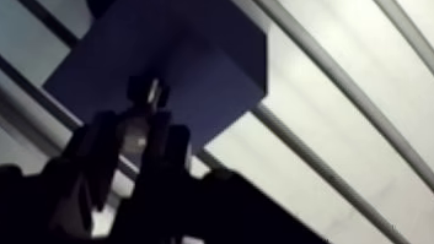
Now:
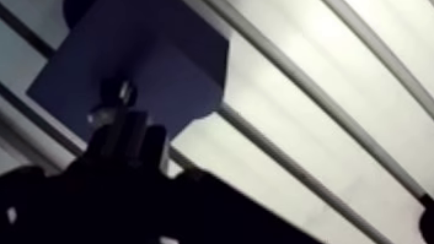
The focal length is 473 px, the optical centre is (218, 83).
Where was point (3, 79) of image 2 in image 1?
[15, 62]
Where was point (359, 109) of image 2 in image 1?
[397, 112]
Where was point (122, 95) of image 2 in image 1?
[151, 95]
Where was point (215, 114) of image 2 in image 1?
[247, 112]
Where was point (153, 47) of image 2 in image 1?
[189, 41]
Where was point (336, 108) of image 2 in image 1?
[373, 109]
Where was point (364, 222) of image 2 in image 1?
[390, 227]
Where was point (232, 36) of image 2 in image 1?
[270, 28]
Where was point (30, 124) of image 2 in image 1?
[42, 111]
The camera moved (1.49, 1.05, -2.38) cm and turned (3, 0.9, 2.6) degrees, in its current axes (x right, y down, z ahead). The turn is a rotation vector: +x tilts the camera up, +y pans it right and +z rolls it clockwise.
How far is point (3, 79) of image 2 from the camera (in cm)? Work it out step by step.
Match in image 1: (15, 62)
Lens distortion: too large to triangulate
Estimated depth: about 30.8 cm
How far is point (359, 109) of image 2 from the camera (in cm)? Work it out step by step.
Match in image 1: (397, 112)
Lens distortion: too large to triangulate
Estimated depth: about 30.3 cm
